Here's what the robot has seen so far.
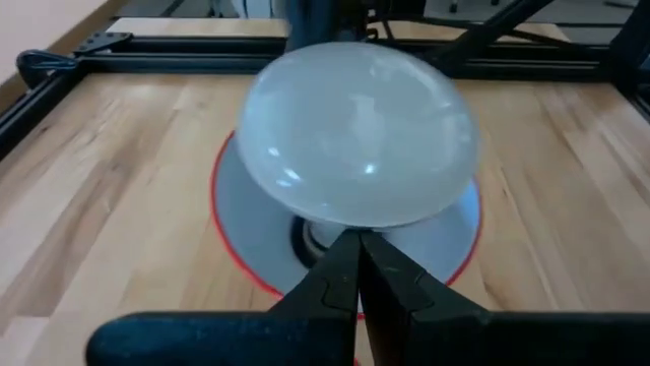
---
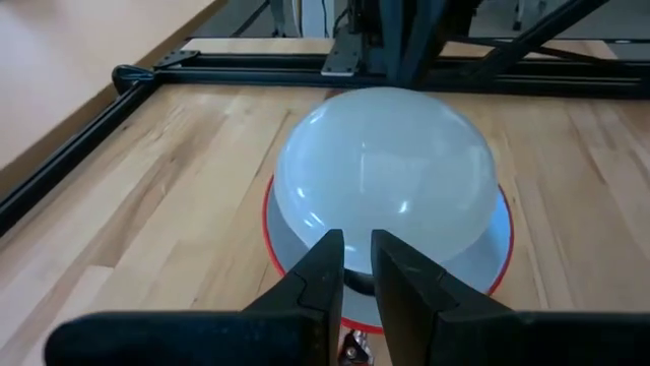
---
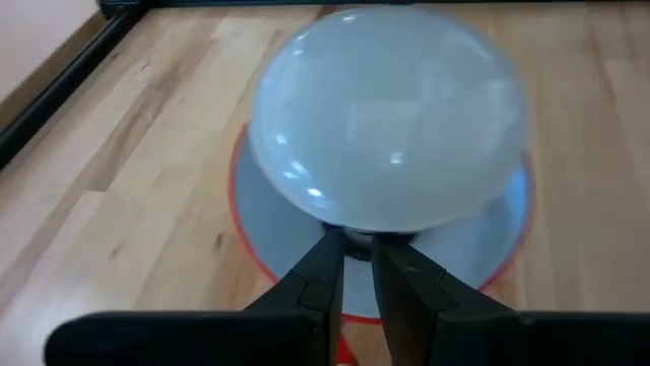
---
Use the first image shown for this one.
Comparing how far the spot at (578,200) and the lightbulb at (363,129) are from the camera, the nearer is the lightbulb at (363,129).
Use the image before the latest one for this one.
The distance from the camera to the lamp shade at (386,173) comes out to one hundred thirty-seven millimetres.
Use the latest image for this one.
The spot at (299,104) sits one hundred five millimetres from the camera.
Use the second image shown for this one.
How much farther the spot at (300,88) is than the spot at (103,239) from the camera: one hundred seventy-nine millimetres.
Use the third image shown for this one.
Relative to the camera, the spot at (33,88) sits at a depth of four hundred fifty-six millimetres.
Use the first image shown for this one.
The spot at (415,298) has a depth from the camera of sixty-two millimetres.
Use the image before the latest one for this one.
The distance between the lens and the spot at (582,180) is three hundred forty millimetres.
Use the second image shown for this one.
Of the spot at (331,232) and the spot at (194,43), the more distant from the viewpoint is the spot at (194,43).
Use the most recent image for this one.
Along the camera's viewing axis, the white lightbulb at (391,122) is ninety-seven millimetres out.
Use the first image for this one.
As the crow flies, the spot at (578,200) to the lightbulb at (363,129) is three hundred three millimetres.
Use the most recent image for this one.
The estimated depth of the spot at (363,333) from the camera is two hundred twenty-three millimetres.
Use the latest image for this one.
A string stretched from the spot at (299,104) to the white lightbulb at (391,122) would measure thirty millimetres.
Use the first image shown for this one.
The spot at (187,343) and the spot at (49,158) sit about four hundred thirty millimetres from each other.
